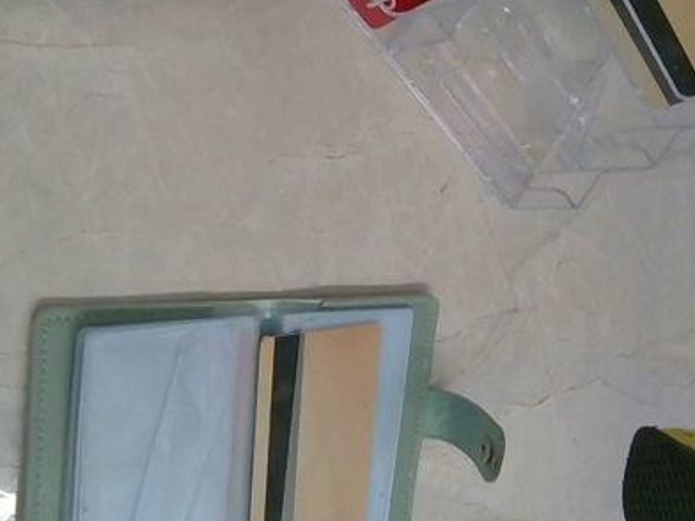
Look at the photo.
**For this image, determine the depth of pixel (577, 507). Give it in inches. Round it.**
15 in.

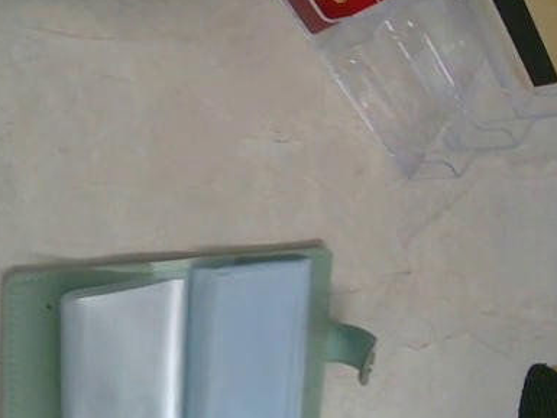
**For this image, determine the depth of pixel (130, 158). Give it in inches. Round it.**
9 in.

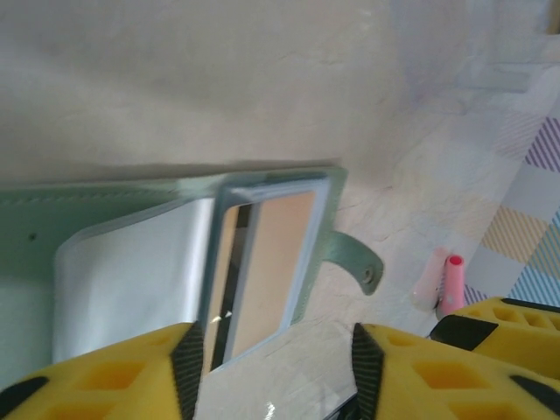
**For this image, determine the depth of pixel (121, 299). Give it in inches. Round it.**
5 in.

